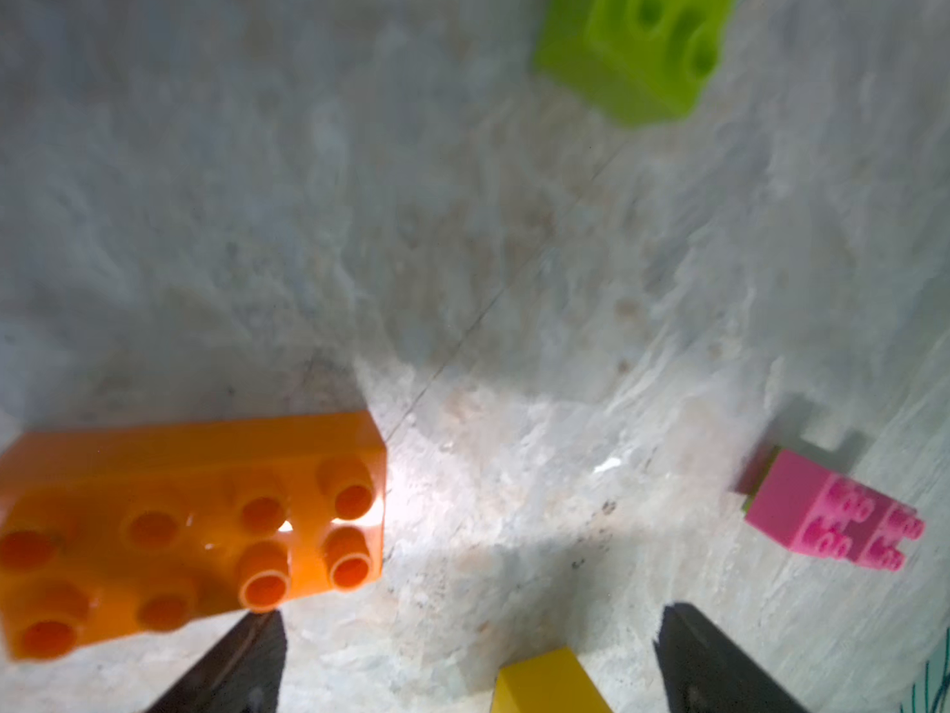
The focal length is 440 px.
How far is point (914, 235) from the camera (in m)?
0.182
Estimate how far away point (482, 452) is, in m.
0.126
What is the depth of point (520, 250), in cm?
11.0
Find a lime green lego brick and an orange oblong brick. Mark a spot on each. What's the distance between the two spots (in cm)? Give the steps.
Lime green lego brick: at (631, 33), depth: about 8.3 cm
Orange oblong brick: at (137, 528), depth: about 7.4 cm
Offset in the image plane: about 12.3 cm
Depth offset = 8.3 - 7.4 = 0.9 cm
Straight-line distance = sqrt(offset in the image plane^2 + depth offset^2) = sqrt(12.3^2 + 0.9^2) = 12.3 cm
